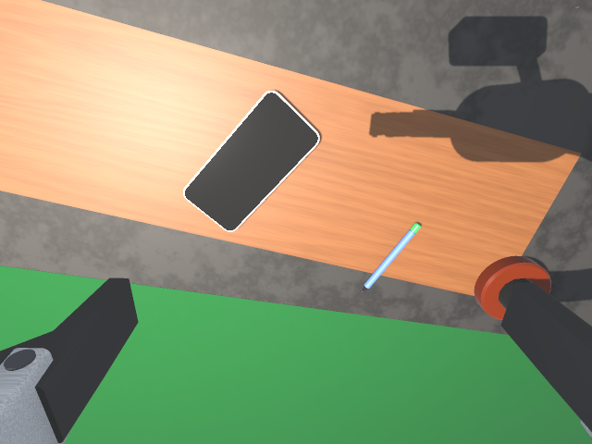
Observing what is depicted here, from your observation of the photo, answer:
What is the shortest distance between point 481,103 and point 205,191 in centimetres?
32.0

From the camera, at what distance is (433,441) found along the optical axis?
154.9cm

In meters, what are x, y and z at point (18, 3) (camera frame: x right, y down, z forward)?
(-0.267, -0.210, 0.318)

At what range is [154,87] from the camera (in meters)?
0.348

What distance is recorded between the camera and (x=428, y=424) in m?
1.502

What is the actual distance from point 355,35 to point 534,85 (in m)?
0.199

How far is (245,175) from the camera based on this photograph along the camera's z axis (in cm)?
37.7

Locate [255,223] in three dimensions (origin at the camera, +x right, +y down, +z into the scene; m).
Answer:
(-0.050, 0.002, 0.409)

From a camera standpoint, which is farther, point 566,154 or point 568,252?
point 568,252

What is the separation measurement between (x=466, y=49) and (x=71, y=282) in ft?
4.471

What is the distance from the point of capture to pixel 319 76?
34.7 cm

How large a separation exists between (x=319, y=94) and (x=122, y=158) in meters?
0.232

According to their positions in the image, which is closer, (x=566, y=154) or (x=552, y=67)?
(x=552, y=67)

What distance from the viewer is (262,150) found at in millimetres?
367

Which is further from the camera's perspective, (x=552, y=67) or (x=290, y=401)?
(x=290, y=401)

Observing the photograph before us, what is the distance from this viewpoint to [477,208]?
0.405 metres

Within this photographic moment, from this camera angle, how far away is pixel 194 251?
0.423 metres

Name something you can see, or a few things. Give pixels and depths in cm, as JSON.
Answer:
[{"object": "pen", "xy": [391, 256], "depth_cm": 42.0}, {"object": "phone", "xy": [252, 162], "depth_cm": 37.2}]
